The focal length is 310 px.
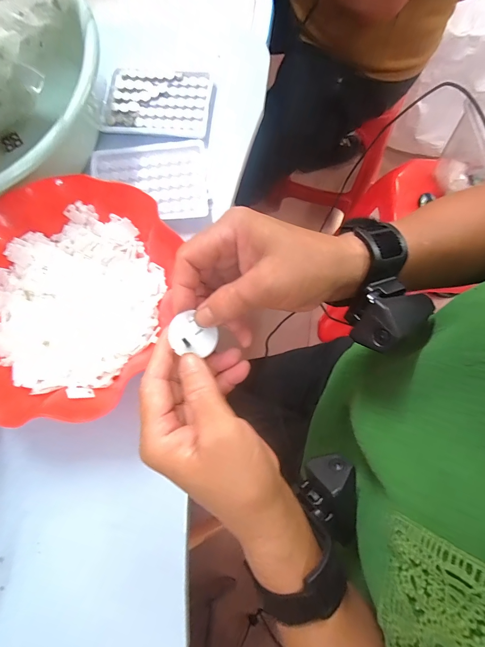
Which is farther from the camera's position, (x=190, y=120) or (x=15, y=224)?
(x=190, y=120)

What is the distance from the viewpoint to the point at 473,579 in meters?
0.138

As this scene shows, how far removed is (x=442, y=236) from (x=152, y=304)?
0.838ft

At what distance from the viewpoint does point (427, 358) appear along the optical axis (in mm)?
217

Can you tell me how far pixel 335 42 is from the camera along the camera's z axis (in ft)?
1.755

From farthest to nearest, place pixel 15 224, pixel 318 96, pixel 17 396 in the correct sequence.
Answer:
1. pixel 318 96
2. pixel 15 224
3. pixel 17 396

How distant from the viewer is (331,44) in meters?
0.544

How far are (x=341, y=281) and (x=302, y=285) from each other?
32 mm

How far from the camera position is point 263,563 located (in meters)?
0.181

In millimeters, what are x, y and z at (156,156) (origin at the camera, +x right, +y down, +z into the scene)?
(-99, -192, 358)

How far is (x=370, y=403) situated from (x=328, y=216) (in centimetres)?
92.6

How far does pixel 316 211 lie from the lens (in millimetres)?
1044

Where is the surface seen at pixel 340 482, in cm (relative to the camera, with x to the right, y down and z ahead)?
(6.8, 11.2, 21.9)

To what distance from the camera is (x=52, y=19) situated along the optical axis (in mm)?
300

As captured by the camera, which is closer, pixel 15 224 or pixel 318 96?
pixel 15 224

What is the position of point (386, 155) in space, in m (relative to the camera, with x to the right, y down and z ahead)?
(0.528, -0.616, 1.140)

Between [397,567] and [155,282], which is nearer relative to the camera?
[397,567]

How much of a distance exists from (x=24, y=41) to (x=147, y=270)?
0.761ft

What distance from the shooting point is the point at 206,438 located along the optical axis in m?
0.170

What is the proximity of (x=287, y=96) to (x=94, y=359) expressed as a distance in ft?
2.170

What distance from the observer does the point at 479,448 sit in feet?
0.548

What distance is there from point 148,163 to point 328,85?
0.443 m

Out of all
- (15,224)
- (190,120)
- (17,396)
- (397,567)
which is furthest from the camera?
(190,120)
